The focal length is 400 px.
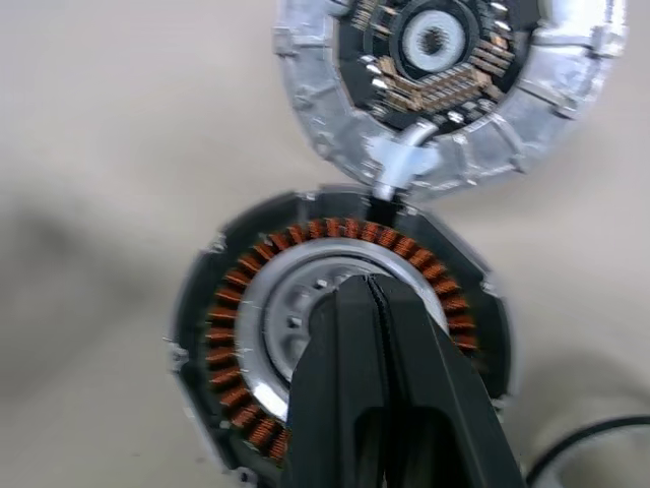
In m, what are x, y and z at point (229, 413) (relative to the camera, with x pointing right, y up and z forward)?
(-0.023, -0.043, 0.101)

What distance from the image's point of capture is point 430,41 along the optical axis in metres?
0.116

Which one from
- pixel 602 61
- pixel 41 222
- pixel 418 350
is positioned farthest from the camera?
pixel 41 222

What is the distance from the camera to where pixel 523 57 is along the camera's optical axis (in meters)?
0.110

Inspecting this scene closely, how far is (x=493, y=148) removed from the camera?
119 mm

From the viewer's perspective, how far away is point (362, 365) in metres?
0.062

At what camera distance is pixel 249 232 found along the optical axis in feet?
0.409

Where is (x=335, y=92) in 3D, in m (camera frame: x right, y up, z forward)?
(0.004, 0.047, 0.124)

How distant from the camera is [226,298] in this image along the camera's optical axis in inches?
4.59

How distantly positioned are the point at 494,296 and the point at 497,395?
2.7 centimetres

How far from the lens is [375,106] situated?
0.406 feet

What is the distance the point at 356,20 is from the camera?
116 mm

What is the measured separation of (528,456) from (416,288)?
0.187 feet

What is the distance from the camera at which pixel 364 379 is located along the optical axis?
2.34 inches

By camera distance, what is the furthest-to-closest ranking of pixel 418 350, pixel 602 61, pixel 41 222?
pixel 41 222 → pixel 602 61 → pixel 418 350

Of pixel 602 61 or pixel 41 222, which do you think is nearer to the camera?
pixel 602 61

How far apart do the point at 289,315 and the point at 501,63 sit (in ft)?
0.305

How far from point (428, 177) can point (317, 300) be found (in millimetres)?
51

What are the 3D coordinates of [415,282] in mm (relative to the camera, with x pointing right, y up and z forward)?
(28, -11, 120)

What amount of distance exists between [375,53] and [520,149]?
0.051 meters

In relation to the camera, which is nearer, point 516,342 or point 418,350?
point 418,350

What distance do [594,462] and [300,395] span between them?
0.101 m

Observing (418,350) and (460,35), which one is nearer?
(418,350)
